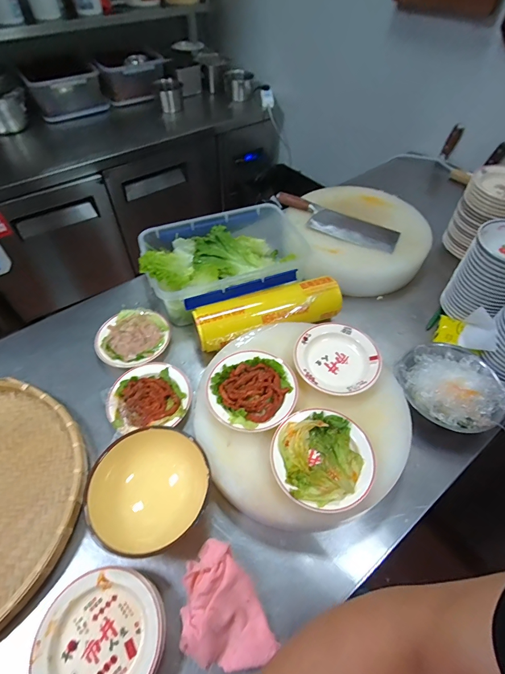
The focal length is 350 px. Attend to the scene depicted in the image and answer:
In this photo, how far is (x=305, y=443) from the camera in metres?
0.550

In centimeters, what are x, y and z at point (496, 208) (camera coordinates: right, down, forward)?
(63.1, -33.2, 90.0)

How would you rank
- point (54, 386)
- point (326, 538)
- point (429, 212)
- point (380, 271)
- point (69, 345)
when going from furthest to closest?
point (429, 212) → point (380, 271) → point (69, 345) → point (54, 386) → point (326, 538)

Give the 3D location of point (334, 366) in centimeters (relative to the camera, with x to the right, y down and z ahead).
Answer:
(15.6, 5.6, 66.0)

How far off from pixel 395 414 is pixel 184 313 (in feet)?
1.536

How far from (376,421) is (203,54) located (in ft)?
5.520

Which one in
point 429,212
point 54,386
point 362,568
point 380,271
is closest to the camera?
point 362,568

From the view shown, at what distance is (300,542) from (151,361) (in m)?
0.430

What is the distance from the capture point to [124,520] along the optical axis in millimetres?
502

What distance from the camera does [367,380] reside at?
622mm

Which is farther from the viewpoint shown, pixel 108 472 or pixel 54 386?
pixel 54 386

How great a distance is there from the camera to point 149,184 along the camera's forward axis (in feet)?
5.193

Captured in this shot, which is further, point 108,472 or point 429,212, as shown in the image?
point 429,212

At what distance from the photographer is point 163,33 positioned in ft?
4.954

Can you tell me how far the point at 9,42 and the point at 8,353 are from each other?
1.176m

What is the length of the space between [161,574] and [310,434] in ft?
0.999

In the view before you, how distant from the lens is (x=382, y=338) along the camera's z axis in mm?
815

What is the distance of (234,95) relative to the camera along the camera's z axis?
1592 mm

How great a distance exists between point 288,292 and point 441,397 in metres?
0.360

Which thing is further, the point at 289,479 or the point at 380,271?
the point at 380,271

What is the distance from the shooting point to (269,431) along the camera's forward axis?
22.73 inches

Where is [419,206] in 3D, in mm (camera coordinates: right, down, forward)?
(745, -580, 1546)

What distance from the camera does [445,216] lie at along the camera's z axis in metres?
1.508
